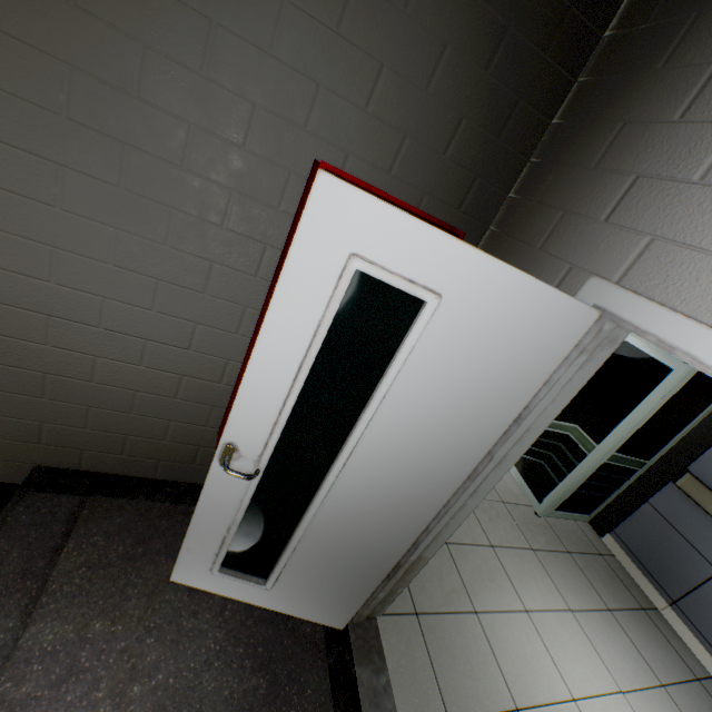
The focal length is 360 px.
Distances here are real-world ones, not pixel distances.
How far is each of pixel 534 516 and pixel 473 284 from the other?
3.53 metres

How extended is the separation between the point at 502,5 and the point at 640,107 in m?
0.65

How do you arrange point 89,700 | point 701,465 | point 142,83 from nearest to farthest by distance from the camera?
1. point 142,83
2. point 89,700
3. point 701,465

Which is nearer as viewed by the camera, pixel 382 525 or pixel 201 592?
pixel 382 525

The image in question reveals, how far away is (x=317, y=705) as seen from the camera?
1.69 m

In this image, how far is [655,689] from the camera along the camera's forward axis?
8.45 ft

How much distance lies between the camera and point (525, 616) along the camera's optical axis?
8.57ft

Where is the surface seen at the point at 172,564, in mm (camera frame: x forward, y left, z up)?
(1918, 986, -1124)

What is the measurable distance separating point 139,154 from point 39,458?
179cm

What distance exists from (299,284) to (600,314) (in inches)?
37.9

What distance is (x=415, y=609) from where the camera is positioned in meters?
2.30

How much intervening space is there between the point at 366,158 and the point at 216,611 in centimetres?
232

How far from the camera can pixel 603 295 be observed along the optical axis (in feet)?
3.84

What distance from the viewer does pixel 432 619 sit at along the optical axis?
2291 mm

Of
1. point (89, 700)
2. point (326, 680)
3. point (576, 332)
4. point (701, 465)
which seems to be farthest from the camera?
point (701, 465)

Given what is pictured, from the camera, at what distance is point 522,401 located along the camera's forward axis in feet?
4.24

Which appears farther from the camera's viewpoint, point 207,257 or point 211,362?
point 211,362

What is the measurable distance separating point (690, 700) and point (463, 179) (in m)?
4.01

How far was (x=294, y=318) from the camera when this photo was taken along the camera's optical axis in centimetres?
118

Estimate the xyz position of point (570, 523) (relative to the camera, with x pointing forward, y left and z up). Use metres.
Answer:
(3.88, -2.33, -1.82)

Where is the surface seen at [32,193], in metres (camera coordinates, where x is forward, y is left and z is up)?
(1.38, 1.25, 0.63)

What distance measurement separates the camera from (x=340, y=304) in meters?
1.18

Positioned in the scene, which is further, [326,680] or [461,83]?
[326,680]
